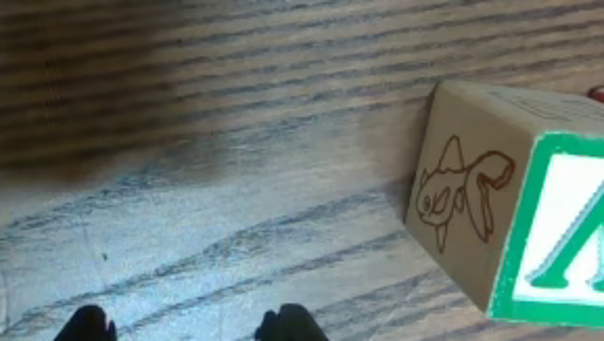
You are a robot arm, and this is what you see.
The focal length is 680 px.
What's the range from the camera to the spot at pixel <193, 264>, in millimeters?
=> 127 mm
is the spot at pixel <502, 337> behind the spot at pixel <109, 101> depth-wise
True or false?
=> true
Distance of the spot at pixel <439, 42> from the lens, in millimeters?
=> 124 mm
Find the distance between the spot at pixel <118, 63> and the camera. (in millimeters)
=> 110 mm
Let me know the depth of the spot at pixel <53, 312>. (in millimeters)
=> 123 mm
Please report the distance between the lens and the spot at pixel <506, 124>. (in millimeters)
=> 107 mm
